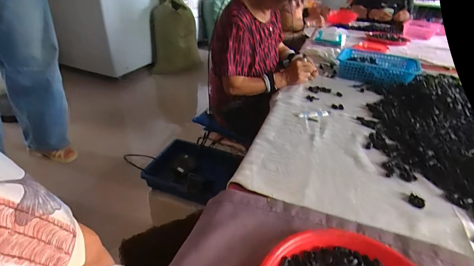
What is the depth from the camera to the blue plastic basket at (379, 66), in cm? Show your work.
Edge pixels: (336, 58), (421, 72)
Real span across the line of sight ~ 35.0 cm
Span in pixels = sqrt((421 - 336)**2 + (72 - 58)**2) = 86 px
Focal length ~ 260 px
Distance from the camera = focal length * real span / span in pixels = 260 * 35.0 / 86 = 105.8 cm
